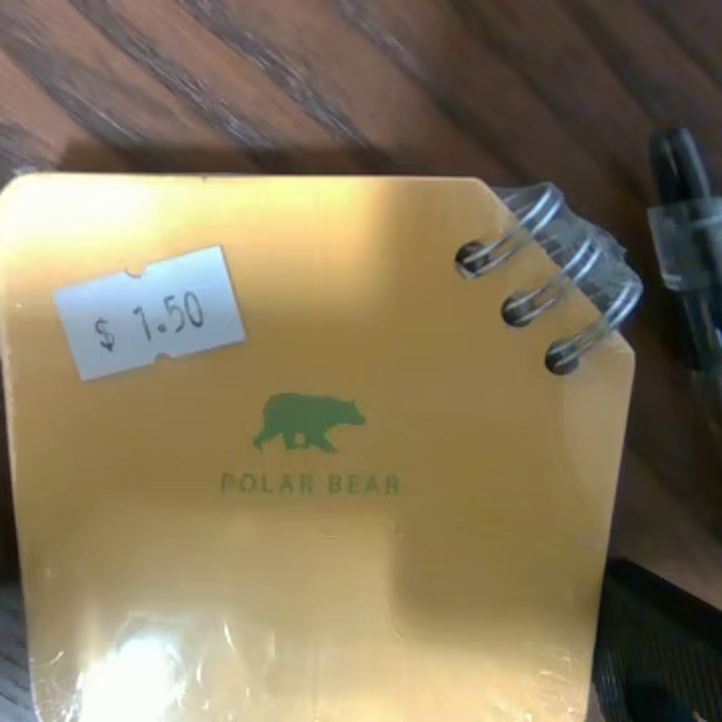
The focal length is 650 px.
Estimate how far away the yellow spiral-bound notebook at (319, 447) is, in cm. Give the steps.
Physical span ≈ 7.9 cm
Opposite edges: (11, 447), (620, 447)
Span in pixels = 620 − 11 = 609 px
Distance from the camera = focal length × physical span ÷ span in pixels = 650 × 7.9 ÷ 609 = 8.4 cm
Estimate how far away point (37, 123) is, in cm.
8.7
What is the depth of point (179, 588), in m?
0.087
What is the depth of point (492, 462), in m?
0.084
